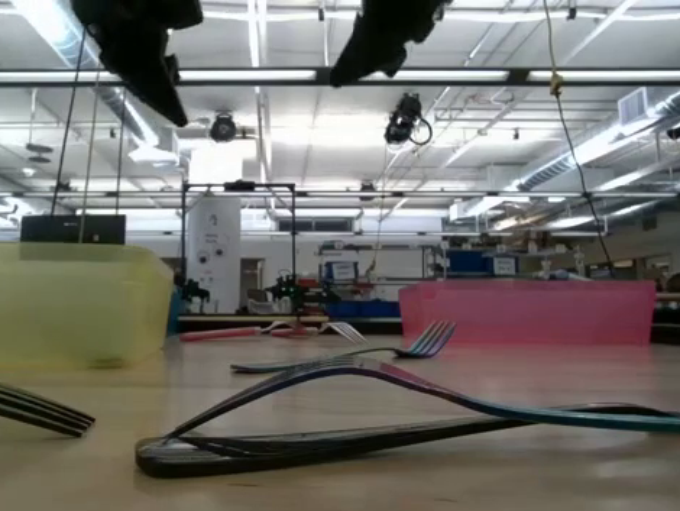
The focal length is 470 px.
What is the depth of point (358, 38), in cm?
40.1
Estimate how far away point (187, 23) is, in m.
0.49
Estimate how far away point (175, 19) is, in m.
0.48
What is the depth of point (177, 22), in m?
0.48
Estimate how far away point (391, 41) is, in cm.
39.6
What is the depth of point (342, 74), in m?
0.41
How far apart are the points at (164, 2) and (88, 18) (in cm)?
9.9
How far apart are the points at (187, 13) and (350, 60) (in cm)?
18.2
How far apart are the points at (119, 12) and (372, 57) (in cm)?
21.6
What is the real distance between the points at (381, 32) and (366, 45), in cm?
1.6
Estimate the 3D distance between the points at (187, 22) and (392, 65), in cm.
21.4
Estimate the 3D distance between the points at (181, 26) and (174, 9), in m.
0.03
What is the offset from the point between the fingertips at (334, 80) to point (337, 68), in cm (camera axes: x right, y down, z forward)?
0.1, -0.5, -1.3
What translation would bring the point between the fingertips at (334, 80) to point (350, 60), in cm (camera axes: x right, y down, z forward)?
1.1, -1.1, -1.6
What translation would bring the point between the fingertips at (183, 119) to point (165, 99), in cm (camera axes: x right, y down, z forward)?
-1.3, -1.4, -1.7
